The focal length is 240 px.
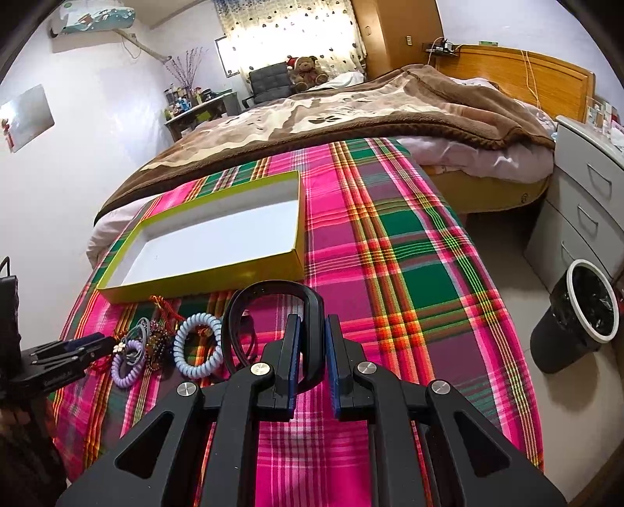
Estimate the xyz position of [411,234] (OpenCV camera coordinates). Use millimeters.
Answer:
(92, -25, 206)

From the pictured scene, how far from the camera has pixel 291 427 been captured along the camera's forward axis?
0.387 ft

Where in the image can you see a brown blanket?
[332,113]

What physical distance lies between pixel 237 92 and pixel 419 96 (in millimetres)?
2041

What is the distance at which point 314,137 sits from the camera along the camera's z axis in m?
0.517

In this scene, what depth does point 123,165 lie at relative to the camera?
137.5cm

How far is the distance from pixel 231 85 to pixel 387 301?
9.415 feet

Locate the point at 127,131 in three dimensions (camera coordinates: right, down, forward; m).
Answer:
(-1.559, -1.109, 1.367)

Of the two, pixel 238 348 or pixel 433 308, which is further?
pixel 433 308

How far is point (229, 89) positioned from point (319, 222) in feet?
9.006

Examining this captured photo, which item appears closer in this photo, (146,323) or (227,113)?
(146,323)

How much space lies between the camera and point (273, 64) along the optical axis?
1.882m

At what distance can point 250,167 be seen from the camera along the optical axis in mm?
419

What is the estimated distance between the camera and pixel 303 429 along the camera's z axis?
0.116 meters

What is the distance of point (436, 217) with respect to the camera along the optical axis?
213mm

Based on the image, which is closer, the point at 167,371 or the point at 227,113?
the point at 167,371

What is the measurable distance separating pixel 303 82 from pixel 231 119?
1.002 meters

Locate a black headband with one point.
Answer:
[273,296]

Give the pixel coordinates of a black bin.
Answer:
[573, 316]

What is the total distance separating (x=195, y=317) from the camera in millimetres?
173
